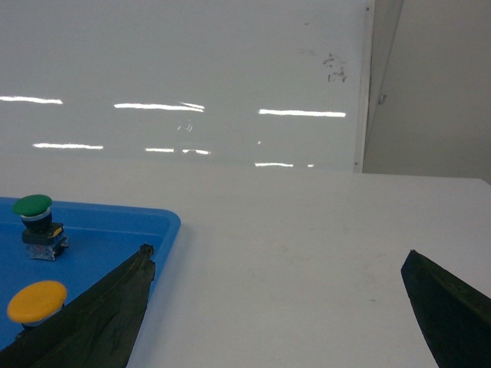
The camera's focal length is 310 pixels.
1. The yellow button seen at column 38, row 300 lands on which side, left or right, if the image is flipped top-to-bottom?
left
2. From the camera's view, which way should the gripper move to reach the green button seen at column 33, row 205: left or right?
left
